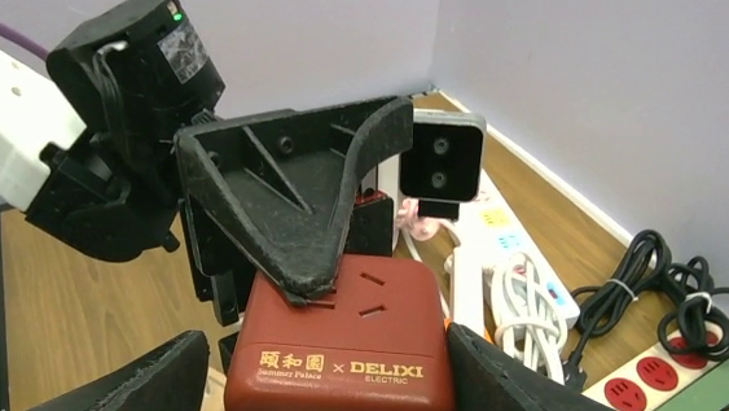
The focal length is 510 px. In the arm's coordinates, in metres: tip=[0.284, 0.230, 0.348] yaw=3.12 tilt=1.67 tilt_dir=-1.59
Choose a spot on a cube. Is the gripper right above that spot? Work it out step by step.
Cube: pixel (341, 379)
Where the gripper would land: (325, 338)
Error right in the picture ~ 0.005 m
Error up in the picture ~ -0.027 m
Picture right, in the arm's axes = (cos(yaw), sin(yaw)) = (cos(3.12), sin(3.12)) = (-1.000, 0.022)
Picture up, in the arm's axes = (-sin(yaw), cos(yaw)) = (-0.022, -1.000)
Move = error right * picture right + error up * picture up = 0.005 * (-1.000, 0.022) + (-0.027) * (-0.022, -1.000) = (-0.004, 0.027) m
Goal = tip + move = (0.284, 0.230) + (-0.004, 0.027) = (0.280, 0.257) m
Distance to move = sqrt((-0.004)**2 + 0.027**2) = 0.027 m
Lined up (within 0.02 m)? 0.027 >= 0.02, so no
